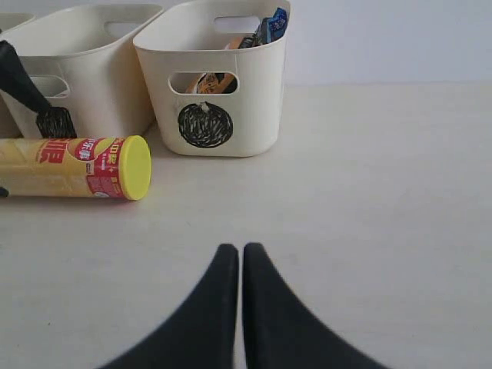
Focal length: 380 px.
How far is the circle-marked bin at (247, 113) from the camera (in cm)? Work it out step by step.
Actual span: about 16.1 cm
Edges: (145, 78), (283, 78)
Span in the image = 283 - 145 = 138 px
Depth = focal length * actual span / span in the image = 380 * 16.1 / 138 = 44.3 cm
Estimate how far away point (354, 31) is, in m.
0.60
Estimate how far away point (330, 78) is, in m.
0.66
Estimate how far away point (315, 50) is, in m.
0.63
